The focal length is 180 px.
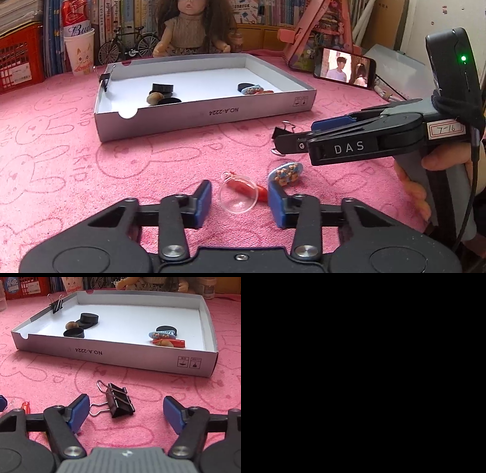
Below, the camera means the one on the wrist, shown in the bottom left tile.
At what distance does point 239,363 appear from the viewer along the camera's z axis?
0.215 meters

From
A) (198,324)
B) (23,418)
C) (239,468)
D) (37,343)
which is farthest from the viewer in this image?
(198,324)

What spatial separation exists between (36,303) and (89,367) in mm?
431

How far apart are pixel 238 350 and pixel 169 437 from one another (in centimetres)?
18.3

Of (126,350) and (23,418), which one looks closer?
(23,418)

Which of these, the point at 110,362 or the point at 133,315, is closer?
the point at 110,362

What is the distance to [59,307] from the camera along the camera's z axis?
37.0 centimetres

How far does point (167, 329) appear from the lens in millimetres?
284

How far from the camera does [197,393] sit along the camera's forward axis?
186 mm

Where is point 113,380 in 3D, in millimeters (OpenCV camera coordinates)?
(-8, 6, 214)

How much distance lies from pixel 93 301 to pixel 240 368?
1.178 ft

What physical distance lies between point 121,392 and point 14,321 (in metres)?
0.373

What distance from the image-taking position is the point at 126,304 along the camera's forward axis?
39.9 cm

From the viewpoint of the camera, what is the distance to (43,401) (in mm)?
193

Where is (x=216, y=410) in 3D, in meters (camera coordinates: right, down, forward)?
(0.094, 0.038, 0.165)

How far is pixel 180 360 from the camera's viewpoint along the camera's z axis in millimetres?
197

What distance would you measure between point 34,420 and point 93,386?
12.4cm

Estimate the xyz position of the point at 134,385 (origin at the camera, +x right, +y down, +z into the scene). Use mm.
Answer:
(16, 12, 204)

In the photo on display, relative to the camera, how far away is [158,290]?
43.2cm

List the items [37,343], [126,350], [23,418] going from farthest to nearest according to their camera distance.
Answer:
1. [37,343]
2. [126,350]
3. [23,418]

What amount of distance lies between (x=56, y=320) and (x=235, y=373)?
13.32 inches

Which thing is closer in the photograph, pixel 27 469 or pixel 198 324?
pixel 27 469

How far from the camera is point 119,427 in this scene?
0.542ft
